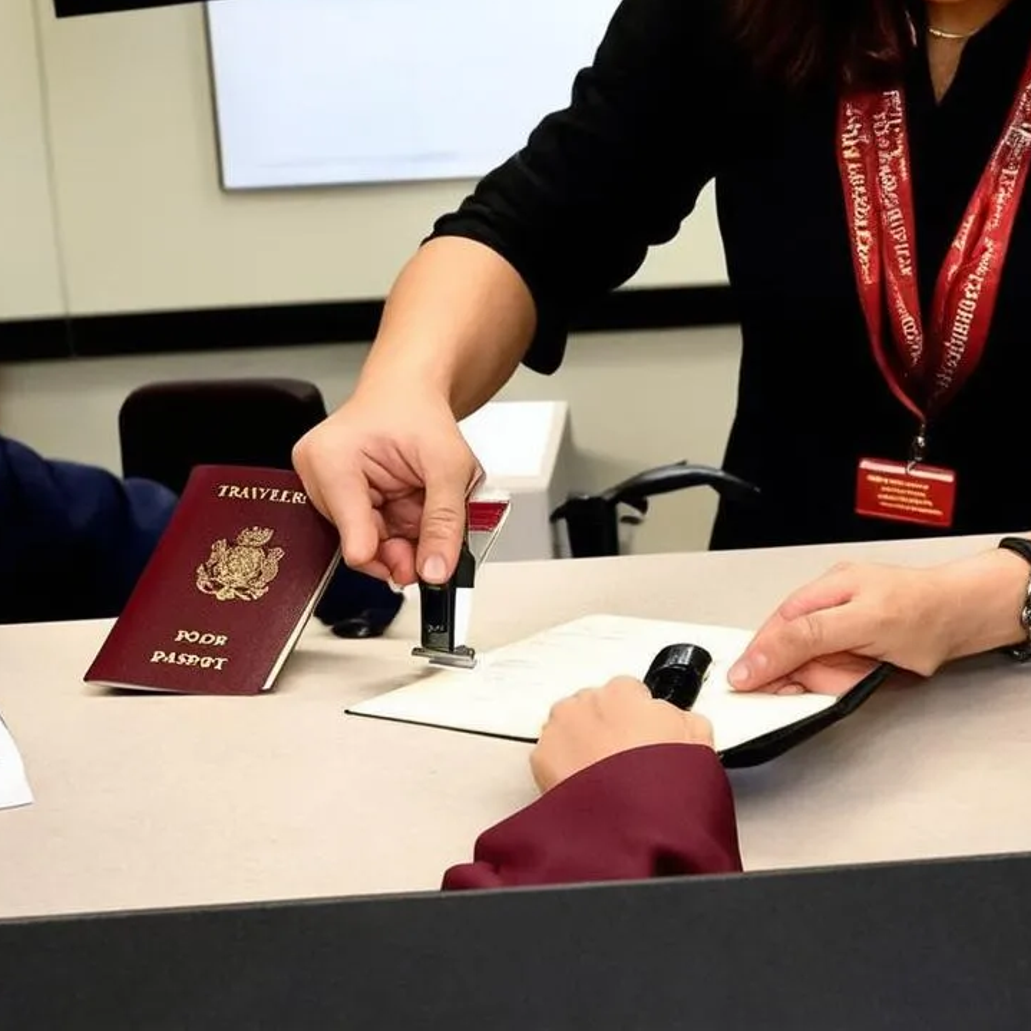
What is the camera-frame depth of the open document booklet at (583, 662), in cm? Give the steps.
Edge pixels: (349, 712), (888, 672)
Real size across the line of sight ≈ 33.7 cm
Apparent size = √((888 - 349)² + (712 - 672)²) = 540 px
Focal length ≈ 2050 px
Depth = focal length × real size / apparent size = 2050 × 33.7 / 540 = 127.9 cm
